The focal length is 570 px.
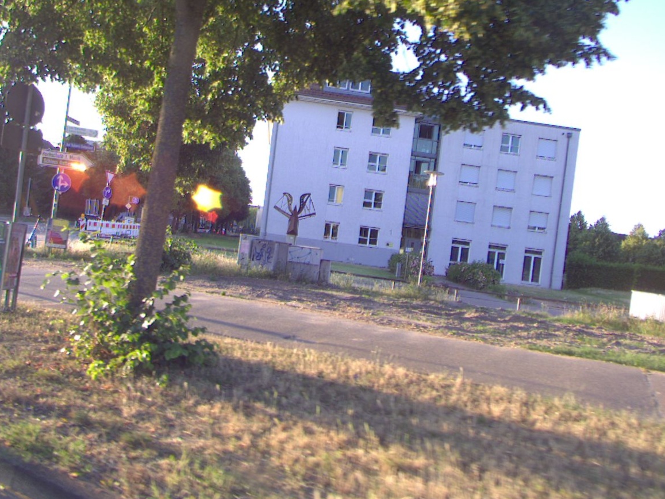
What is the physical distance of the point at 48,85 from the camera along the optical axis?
7.43 meters

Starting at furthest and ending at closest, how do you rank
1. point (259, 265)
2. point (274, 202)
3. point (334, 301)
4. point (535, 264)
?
point (535, 264) > point (274, 202) > point (259, 265) > point (334, 301)

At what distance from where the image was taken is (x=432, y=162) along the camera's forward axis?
145 ft

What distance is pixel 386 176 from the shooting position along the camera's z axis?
43.1 meters

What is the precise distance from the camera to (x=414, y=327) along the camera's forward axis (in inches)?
459

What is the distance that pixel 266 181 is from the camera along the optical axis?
138 feet

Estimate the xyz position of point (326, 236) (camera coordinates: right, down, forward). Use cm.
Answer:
(-47, -93, 4284)

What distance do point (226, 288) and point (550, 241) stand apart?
117ft

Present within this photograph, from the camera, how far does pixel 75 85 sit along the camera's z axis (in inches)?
336

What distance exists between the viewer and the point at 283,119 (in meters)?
7.94

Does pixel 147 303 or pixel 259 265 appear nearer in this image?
pixel 147 303

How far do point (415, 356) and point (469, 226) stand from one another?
36.5 m

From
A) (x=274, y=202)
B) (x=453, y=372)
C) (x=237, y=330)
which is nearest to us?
(x=453, y=372)

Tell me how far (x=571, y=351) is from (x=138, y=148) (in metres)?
12.9

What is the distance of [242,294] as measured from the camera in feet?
44.9

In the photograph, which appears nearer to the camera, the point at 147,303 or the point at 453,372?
the point at 147,303

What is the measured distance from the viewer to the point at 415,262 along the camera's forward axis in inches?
1330

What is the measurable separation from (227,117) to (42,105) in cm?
266

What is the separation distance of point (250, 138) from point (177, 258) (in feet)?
28.3

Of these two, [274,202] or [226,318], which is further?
[274,202]

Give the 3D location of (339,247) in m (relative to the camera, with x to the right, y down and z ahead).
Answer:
(0.50, -0.17, 42.80)

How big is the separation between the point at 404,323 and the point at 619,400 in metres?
5.26

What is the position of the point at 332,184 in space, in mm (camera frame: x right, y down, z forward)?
(-6, -4706, 42681)
